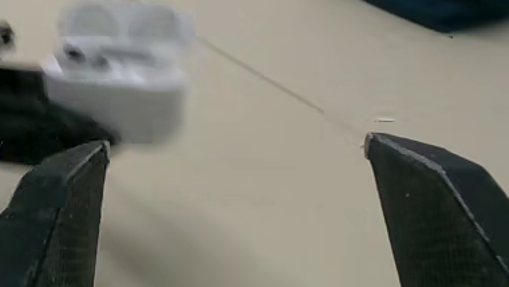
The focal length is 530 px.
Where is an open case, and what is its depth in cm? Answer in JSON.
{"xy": [118, 79], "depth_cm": 18.7}
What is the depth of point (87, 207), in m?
0.085
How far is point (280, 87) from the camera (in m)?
0.427
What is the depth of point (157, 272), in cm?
27.0
